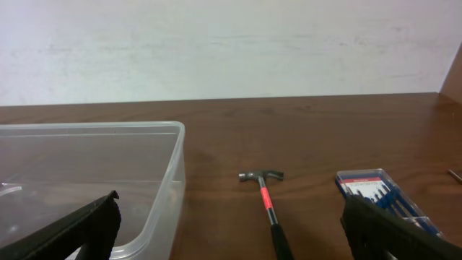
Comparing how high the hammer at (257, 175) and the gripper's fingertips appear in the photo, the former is higher.
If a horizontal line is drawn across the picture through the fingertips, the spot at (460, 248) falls below it.
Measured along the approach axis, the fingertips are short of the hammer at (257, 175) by 22.0 centimeters.
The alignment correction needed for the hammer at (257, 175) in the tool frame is 4.1 centimeters to the right and 13.9 centimeters down.
